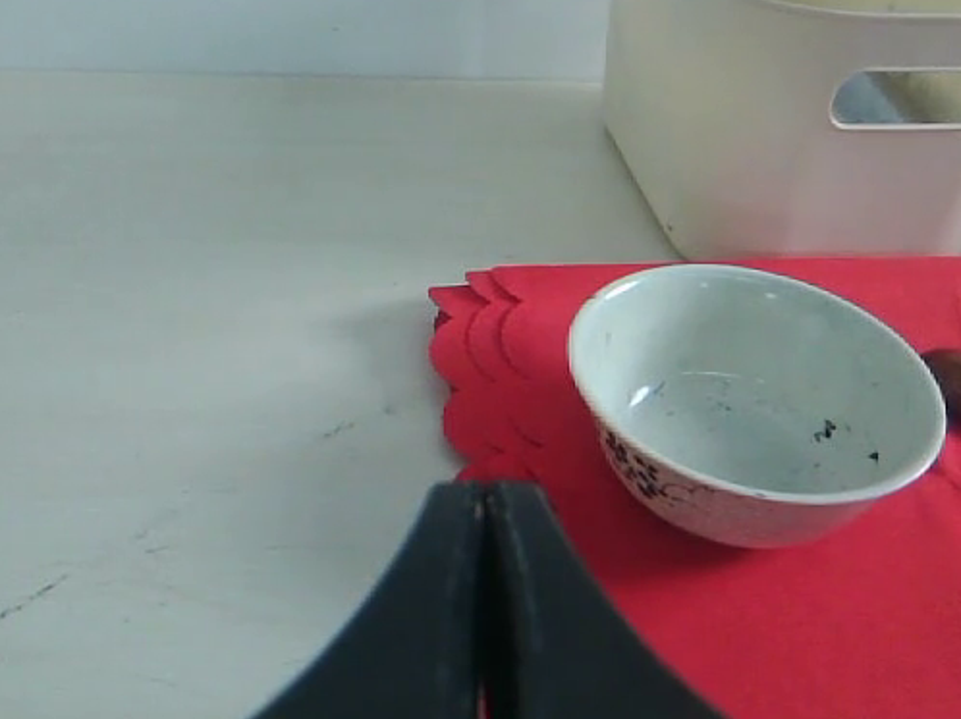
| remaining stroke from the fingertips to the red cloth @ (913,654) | 0.130 meters |
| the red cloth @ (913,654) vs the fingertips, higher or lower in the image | lower |
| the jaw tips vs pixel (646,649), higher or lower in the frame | higher |
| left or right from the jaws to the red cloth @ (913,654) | right |
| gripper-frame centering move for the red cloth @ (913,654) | right 0.127 meters and down 0.128 meters |
